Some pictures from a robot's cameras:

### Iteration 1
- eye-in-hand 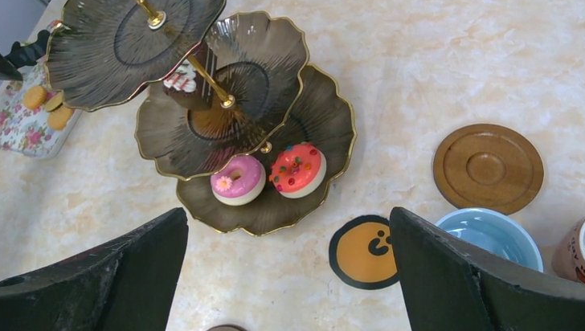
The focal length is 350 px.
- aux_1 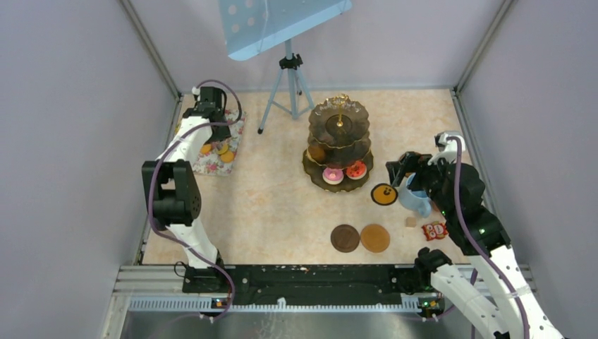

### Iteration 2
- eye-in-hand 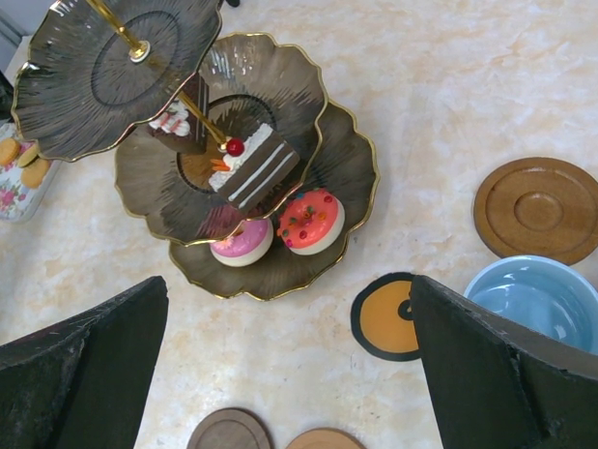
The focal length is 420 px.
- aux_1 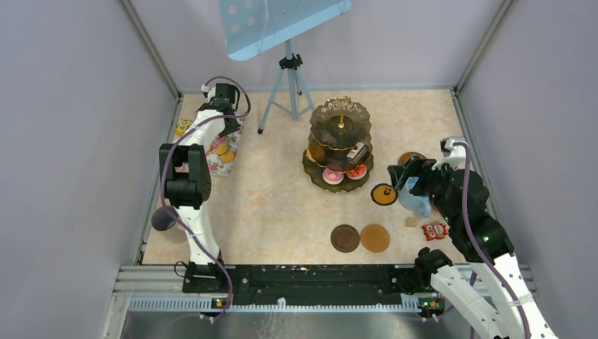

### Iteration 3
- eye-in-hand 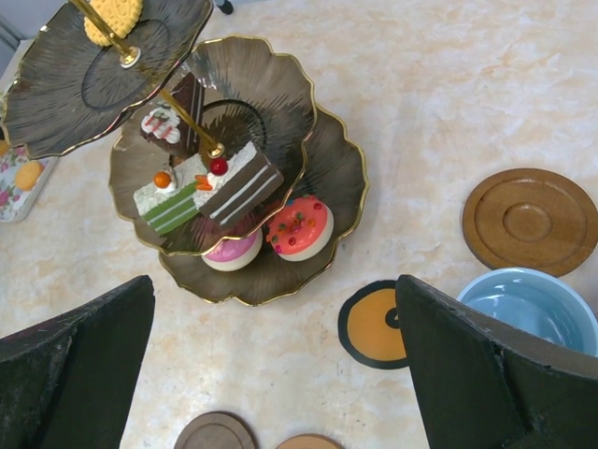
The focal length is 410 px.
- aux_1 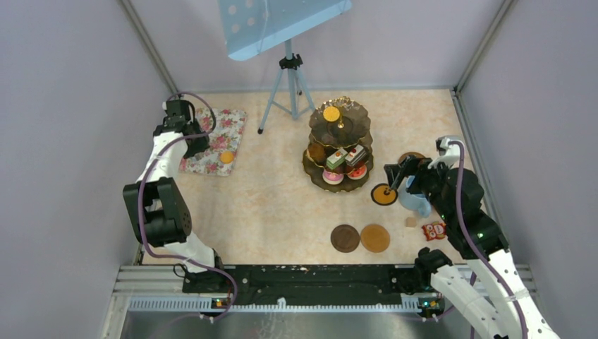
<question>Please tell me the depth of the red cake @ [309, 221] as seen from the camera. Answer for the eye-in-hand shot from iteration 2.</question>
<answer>40.5 cm</answer>
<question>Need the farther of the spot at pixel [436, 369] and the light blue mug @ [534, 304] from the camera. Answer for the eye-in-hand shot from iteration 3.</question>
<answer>The light blue mug @ [534, 304]</answer>
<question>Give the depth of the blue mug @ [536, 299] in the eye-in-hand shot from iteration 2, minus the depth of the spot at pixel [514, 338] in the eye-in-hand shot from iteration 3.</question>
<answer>25.2 cm</answer>
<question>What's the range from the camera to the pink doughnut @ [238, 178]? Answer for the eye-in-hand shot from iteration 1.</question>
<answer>42.2 cm</answer>
